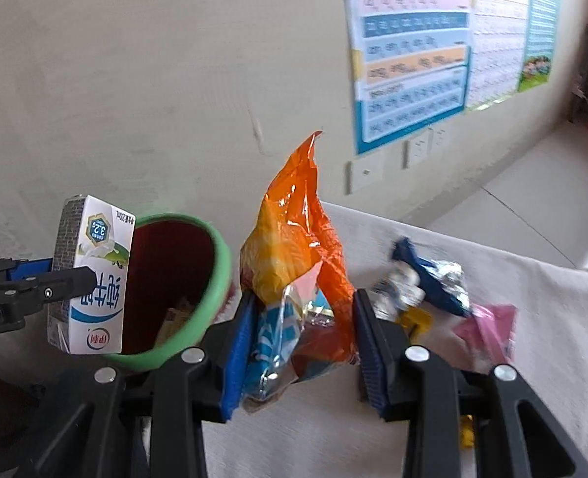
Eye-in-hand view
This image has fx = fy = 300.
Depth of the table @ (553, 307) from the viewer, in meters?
0.271
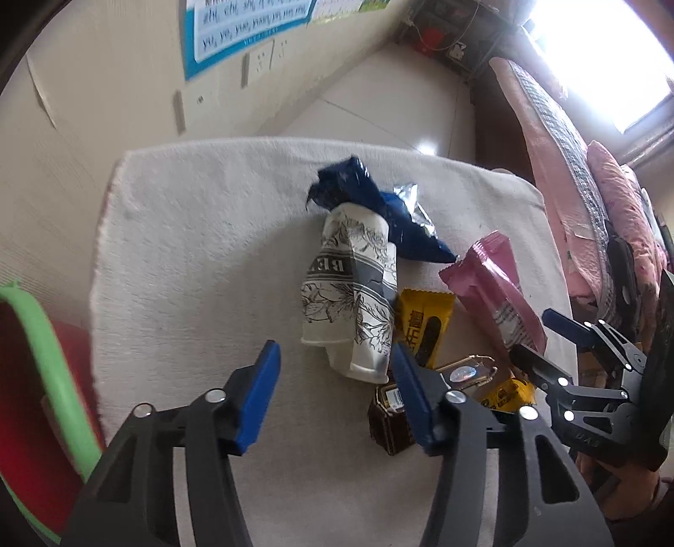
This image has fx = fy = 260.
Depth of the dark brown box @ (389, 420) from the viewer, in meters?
0.128
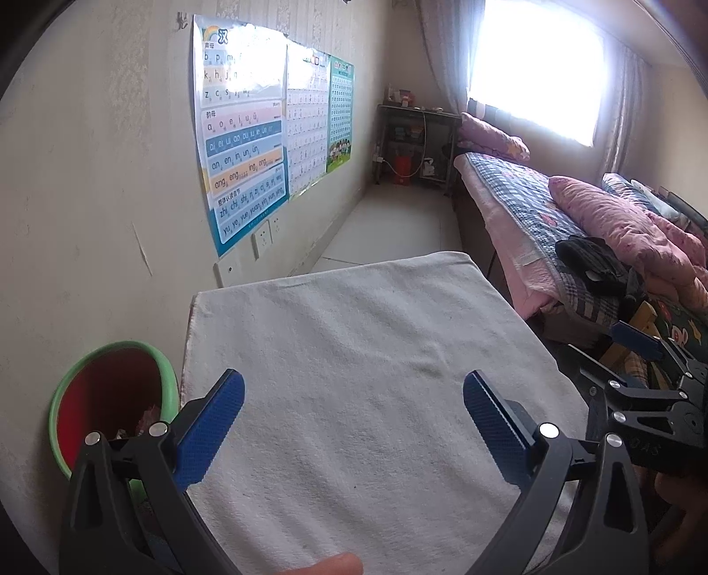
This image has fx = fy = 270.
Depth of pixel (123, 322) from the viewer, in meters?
0.350
